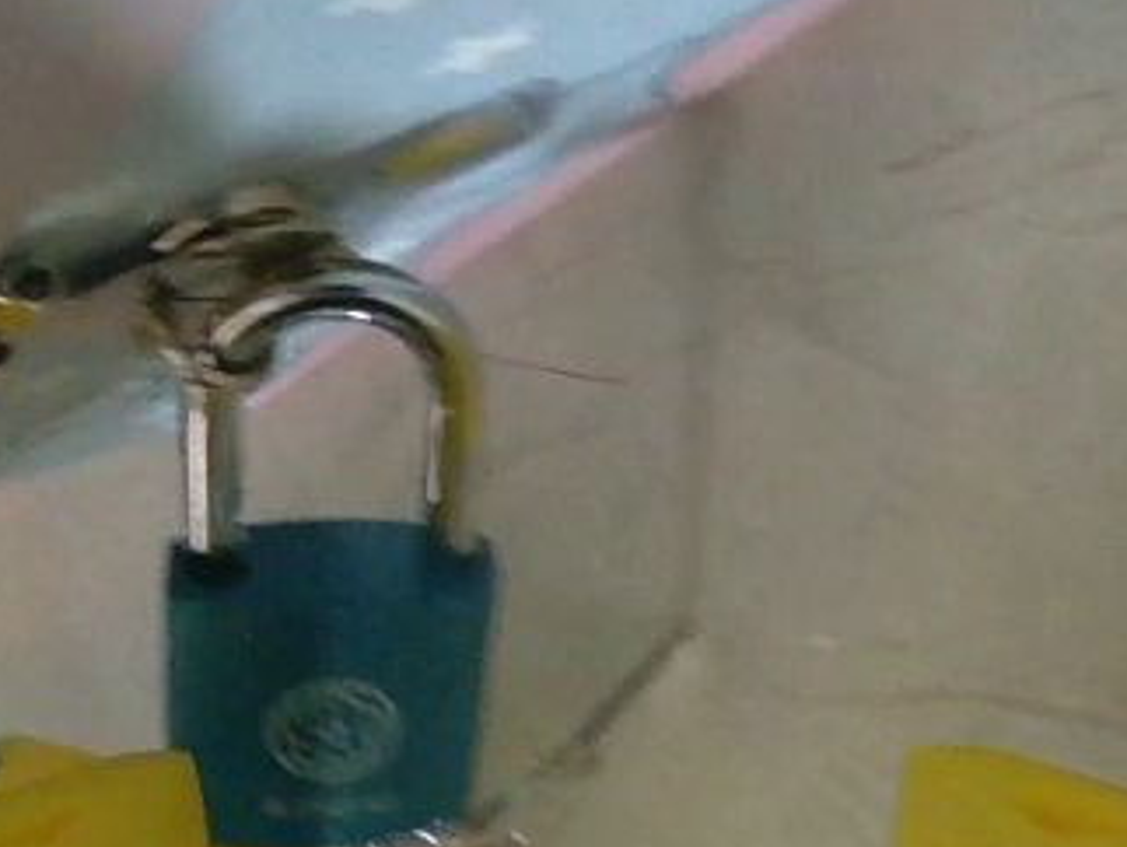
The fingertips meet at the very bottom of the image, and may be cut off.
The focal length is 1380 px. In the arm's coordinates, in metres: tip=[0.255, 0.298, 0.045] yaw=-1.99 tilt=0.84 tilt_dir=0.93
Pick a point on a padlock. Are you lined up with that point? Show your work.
Padlock: at (323, 638)
Going straight down, the gripper lands at: (850, 636)
Error right in the image ≈ -0.019 m
Error up in the image ≈ 0.007 m
Image right, in the arm's axes = (cos(yaw), sin(yaw)) = (cos(-1.99), sin(-1.99)) = (-0.407, -0.913)
Image up, in the arm's axes = (-sin(yaw), cos(yaw)) = (0.913, -0.407)
Move = error right × image right + error up × image up = -0.019 × (-0.407, -0.913) + 0.007 × (0.913, -0.407) = (0.014, 0.014) m
Goal = tip + move = (0.255, 0.298) + (0.014, 0.014) = (0.269, 0.312) m
Distance to move = √(0.014² + 0.014²) = 0.01980 m
Lined up (within 0.02 m)? 0.01980 < 0.02, so yes
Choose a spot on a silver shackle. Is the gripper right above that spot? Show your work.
Silver shackle: at (365, 295)
Going straight down, the gripper lands at: (850, 636)
Error right in the image ≈ -0.015 m
Error up in the image ≈ 0.034 m
Image right, in the arm's axes = (cos(yaw), sin(yaw)) = (cos(-1.99), sin(-1.99)) = (-0.407, -0.913)
Image up, in the arm's axes = (-sin(yaw), cos(yaw)) = (0.913, -0.407)
Move = error right × image right + error up × image up = -0.015 × (-0.407, -0.913) + 0.034 × (0.913, -0.407) = (0.037, 0.000) m
Goal = tip + move = (0.255, 0.298) + (0.037, 0.000) = (0.292, 0.298) m
Distance to move = √(0.037² + 0.000²) = 0.037 m
Lined up (within 0.02 m)? 0.037 ≥ 0.02, so no
